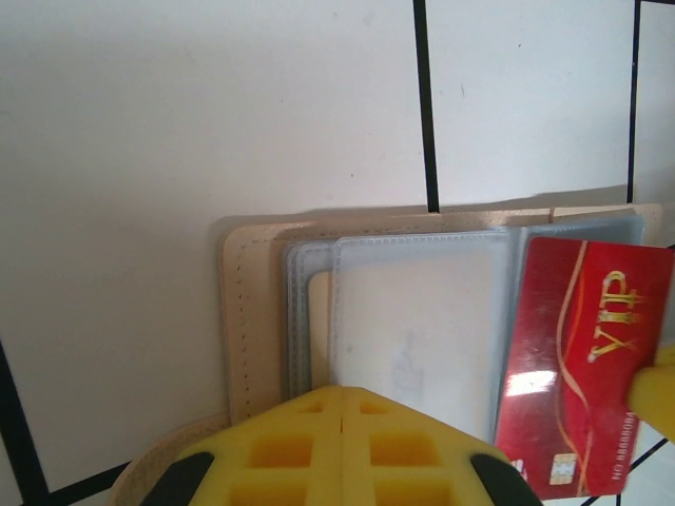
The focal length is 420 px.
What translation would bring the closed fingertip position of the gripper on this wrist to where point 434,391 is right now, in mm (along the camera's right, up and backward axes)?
(25, -2, -16)

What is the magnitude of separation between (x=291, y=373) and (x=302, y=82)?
0.063m

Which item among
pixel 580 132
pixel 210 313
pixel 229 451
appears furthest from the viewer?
pixel 580 132

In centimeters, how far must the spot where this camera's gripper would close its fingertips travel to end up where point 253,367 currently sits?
2.2

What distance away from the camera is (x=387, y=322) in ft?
0.328

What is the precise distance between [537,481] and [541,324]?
0.053 metres

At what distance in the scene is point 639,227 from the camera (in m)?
0.142

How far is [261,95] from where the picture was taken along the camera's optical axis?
8.5 cm

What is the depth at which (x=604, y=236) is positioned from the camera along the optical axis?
135mm

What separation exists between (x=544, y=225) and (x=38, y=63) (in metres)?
0.125

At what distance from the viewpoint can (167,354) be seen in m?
0.083

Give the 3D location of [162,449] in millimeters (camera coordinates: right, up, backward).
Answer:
(-35, -40, -84)

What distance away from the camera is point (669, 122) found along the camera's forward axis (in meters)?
0.166

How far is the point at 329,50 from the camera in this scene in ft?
0.300

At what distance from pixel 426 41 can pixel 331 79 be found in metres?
0.030

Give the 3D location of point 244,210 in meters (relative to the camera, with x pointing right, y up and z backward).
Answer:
(-0.019, 0.009, -0.087)

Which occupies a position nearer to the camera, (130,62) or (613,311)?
(130,62)

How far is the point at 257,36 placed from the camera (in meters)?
0.083

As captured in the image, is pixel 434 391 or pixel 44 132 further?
pixel 434 391

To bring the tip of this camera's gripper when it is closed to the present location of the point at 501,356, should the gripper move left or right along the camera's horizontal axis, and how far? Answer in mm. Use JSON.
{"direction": "right", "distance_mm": 47}

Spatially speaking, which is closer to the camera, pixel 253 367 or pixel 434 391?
pixel 253 367

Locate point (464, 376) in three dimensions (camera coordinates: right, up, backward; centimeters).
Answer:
(3.6, -3.4, -11.5)

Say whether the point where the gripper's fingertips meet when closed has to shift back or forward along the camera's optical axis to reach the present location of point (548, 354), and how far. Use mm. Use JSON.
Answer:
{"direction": "forward", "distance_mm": 31}

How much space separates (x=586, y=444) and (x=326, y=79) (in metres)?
0.138

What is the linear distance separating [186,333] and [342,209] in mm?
44

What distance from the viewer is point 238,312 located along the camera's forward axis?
0.086m

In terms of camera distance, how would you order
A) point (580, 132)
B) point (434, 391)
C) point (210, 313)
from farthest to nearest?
point (580, 132) > point (434, 391) > point (210, 313)
